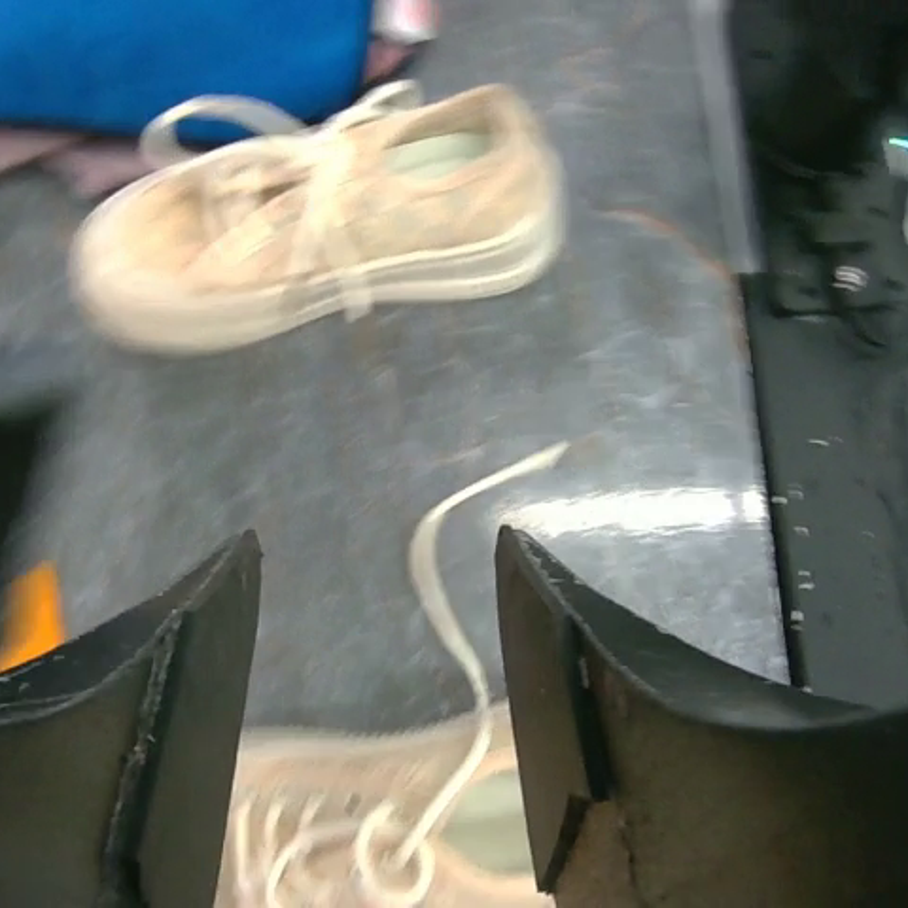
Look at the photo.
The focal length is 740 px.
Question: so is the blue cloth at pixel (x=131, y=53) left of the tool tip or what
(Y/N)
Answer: Y

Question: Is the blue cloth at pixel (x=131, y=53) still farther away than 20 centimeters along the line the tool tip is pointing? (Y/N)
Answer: Y

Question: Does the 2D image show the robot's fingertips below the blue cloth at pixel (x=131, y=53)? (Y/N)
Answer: Y

